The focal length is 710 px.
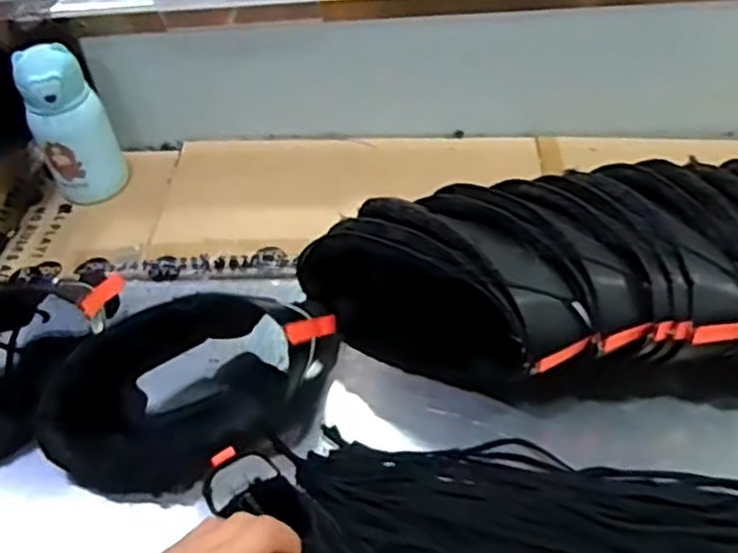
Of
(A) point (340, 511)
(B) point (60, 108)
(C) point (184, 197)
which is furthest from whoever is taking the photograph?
(C) point (184, 197)

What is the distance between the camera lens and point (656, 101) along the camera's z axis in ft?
2.826

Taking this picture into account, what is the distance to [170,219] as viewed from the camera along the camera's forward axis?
30.04 inches

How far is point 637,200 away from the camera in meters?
0.568

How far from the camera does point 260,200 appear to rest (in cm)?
80.9

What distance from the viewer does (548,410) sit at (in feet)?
1.913

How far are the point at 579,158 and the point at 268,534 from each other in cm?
57.4

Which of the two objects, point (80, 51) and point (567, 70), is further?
point (567, 70)

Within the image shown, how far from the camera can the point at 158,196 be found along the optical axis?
0.784 meters

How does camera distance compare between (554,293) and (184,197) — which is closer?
(554,293)

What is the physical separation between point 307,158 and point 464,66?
234 millimetres

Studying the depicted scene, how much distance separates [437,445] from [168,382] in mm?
238

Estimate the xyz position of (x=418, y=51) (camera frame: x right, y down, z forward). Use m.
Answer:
(0.059, -0.273, 0.865)

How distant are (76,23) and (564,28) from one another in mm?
547

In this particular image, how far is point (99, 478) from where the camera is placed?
56.6 centimetres

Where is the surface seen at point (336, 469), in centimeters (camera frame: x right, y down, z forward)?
(-2.5, 14.8, 54.7)

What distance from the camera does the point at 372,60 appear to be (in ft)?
2.858

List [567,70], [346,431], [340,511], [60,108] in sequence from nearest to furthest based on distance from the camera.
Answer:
[340,511] → [346,431] → [60,108] → [567,70]

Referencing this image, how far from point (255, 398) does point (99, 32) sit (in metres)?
0.457

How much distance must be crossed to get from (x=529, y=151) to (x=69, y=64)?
1.626ft

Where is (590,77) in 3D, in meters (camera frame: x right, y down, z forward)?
(0.268, -0.240, 0.868)

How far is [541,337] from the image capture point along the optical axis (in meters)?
0.535

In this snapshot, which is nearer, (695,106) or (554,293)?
(554,293)
